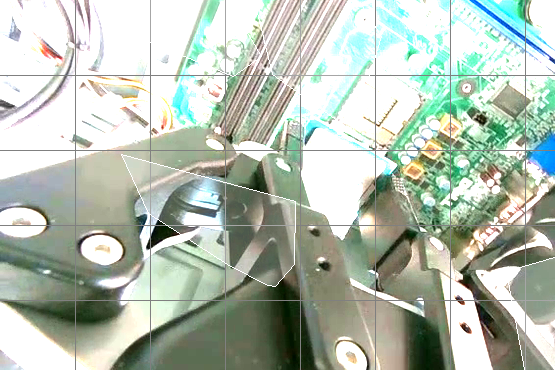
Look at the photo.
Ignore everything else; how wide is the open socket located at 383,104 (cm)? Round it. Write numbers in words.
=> Four centimetres
